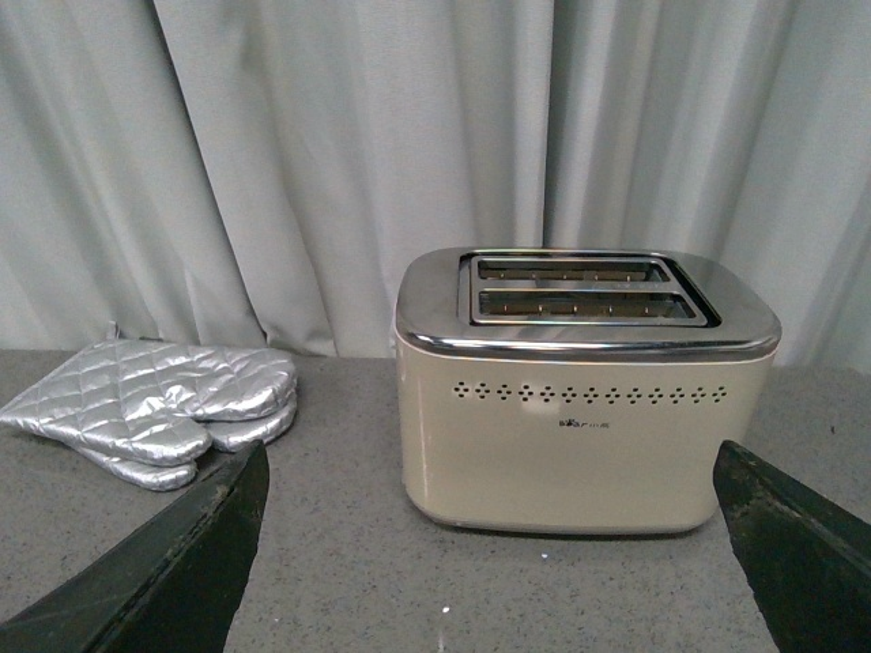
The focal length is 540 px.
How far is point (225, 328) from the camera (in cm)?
61.2
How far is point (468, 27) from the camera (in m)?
0.462
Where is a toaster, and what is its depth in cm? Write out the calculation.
Location: (576, 384)
Opposite edges: (399, 391), (760, 391)
Apparent span = 760 − 399 = 361 px
Physical span ≈ 22.8 cm
Depth = focal length × physical span ÷ apparent span = 540 × 22.8 ÷ 361 = 34.1 cm
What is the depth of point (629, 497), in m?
0.376
